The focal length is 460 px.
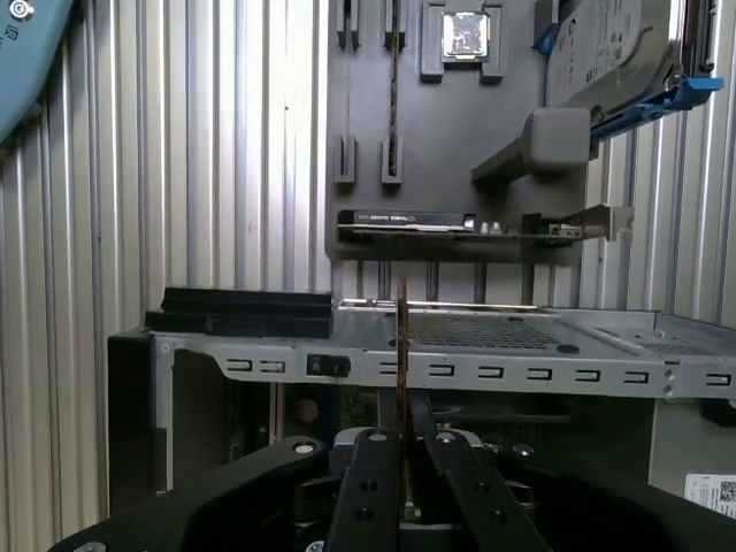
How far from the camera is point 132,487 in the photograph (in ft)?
0.695

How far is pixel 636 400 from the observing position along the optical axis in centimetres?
23.5

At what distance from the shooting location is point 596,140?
0.969 feet

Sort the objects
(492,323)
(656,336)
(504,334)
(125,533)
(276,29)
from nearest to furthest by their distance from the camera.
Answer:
(125,533) < (504,334) < (492,323) < (656,336) < (276,29)

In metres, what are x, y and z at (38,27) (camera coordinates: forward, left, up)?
(0.324, 0.238, 0.183)

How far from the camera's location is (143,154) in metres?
0.367

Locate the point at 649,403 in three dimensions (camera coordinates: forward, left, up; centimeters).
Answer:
(22.5, -14.0, -6.1)

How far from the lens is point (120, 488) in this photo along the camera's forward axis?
0.212m

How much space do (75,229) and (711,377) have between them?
437 mm

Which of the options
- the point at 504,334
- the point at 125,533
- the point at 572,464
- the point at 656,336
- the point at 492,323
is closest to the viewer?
the point at 125,533

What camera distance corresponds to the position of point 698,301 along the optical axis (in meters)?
0.372

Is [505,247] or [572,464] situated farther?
[505,247]

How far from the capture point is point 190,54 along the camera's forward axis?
35.7 centimetres

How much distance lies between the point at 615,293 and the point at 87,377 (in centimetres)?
44.5

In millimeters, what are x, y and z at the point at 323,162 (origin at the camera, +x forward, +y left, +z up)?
(363, 36, 95)

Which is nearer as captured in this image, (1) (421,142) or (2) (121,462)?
(2) (121,462)

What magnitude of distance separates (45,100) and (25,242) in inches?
4.55

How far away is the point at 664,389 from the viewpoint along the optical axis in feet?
0.670

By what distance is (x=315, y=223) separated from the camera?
14.46 inches

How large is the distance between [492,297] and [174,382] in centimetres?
25.2

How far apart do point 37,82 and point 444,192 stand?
314 mm

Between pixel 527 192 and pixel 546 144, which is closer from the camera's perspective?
pixel 546 144

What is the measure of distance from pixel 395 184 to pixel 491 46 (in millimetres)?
125
